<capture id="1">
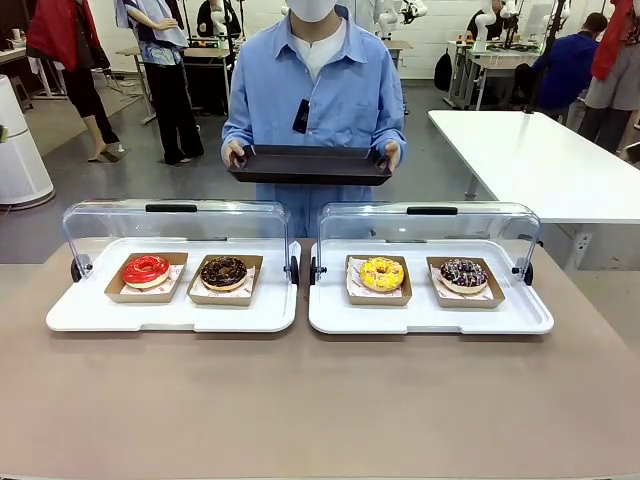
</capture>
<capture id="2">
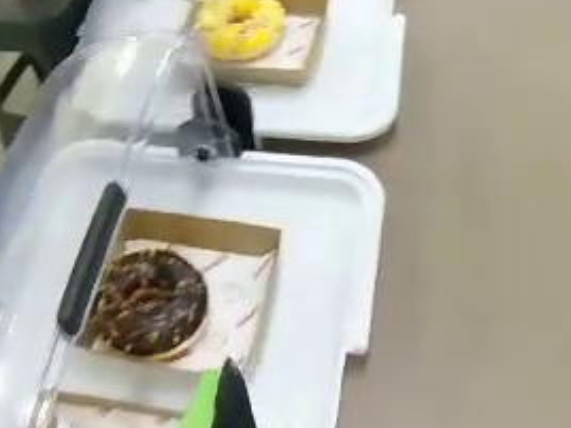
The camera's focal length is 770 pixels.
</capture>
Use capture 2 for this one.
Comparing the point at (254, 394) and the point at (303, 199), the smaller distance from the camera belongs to the point at (254, 394).
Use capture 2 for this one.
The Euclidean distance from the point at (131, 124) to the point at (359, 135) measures 26.0 cm.
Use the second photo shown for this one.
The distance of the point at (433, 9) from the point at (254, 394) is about 47.9 cm.
